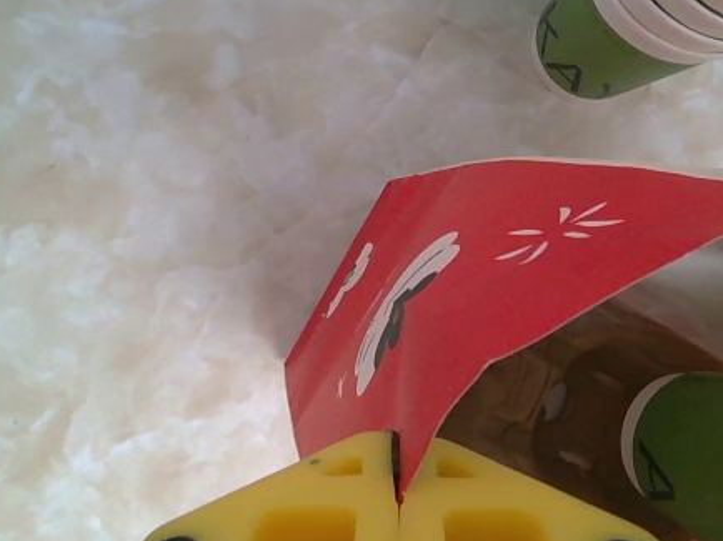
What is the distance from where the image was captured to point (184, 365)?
1.105ft

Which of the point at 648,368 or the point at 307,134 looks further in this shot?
the point at 307,134

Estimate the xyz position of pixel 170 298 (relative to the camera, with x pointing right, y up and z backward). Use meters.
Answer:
(-0.096, -0.014, -0.337)

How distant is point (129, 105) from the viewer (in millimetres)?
337

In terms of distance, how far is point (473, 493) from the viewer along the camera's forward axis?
0.245 ft

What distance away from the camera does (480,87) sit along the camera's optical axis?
1.201 feet

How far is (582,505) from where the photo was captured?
0.072 meters

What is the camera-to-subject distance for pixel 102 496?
12.95 inches

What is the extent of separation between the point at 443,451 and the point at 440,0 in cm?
33.3

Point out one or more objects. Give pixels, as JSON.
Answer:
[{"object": "bag", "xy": [540, 258]}]

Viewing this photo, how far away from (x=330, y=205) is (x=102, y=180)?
0.380 ft

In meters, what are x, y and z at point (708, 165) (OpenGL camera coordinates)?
(0.212, 0.064, -0.386)

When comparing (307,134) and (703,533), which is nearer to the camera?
(703,533)

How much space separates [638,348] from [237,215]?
21.2cm

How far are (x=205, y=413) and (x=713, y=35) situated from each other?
288mm

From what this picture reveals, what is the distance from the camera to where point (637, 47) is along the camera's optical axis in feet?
0.911

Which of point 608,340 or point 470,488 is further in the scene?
point 608,340

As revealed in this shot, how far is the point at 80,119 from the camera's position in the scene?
13.13 inches
